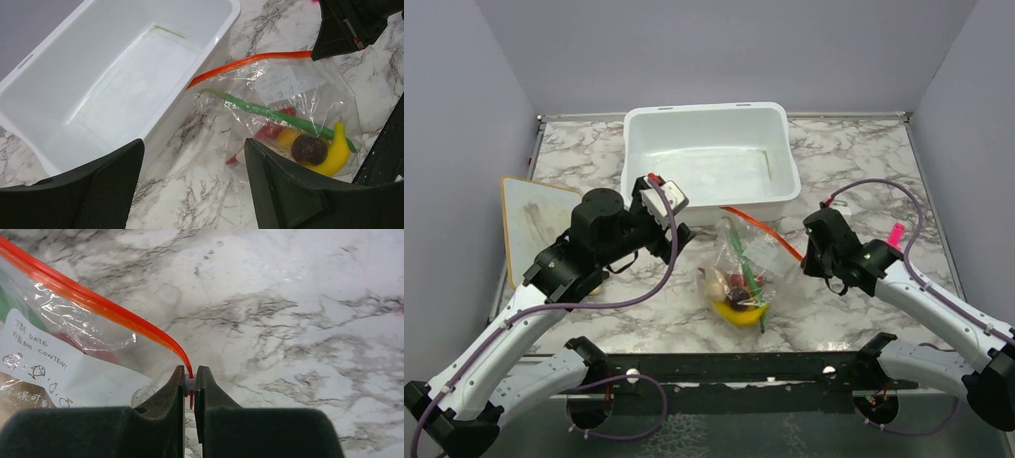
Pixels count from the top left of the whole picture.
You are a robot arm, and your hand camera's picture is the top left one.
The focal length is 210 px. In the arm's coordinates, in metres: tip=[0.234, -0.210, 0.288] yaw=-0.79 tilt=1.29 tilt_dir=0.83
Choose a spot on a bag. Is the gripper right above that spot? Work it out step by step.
Bag: pixel (305, 91)
Going straight down, the gripper lands at: (222, 182)
Offset right in the image: about 0.149 m
Offset up in the image: about 0.131 m
Image right, in the arm's axes = (cos(yaw), sin(yaw)) = (cos(-0.79), sin(-0.79)) = (0.704, -0.710)
Image up, in the arm's axes = (-sin(yaw), cos(yaw)) = (0.710, 0.704)
Move = offset right * image right + offset up * image up = 0.149 * (0.704, -0.710) + 0.131 * (0.710, 0.704) = (0.198, -0.014) m
New position = tip + move = (0.234, -0.210) + (0.198, -0.014) = (0.432, -0.224) m
Distance to move = sqrt(0.198^2 + (-0.014)^2) = 0.198 m
Lined up (within 0.02 m)? 0.198 >= 0.02, so no
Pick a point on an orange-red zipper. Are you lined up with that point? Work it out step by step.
Orange-red zipper: pixel (248, 61)
Going straight down, the gripper lands at: (222, 182)
Offset right in the image: about 0.061 m
Offset up in the image: about 0.186 m
Image right, in the arm's axes = (cos(yaw), sin(yaw)) = (cos(-0.79), sin(-0.79)) = (0.704, -0.710)
Image up, in the arm's axes = (-sin(yaw), cos(yaw)) = (0.710, 0.704)
Move = offset right * image right + offset up * image up = 0.061 * (0.704, -0.710) + 0.186 * (0.710, 0.704) = (0.175, 0.088) m
New position = tip + move = (0.234, -0.210) + (0.175, 0.088) = (0.409, -0.122) m
Distance to move = sqrt(0.175^2 + 0.088^2) = 0.196 m
Lined up (within 0.02 m)? 0.196 >= 0.02, so no
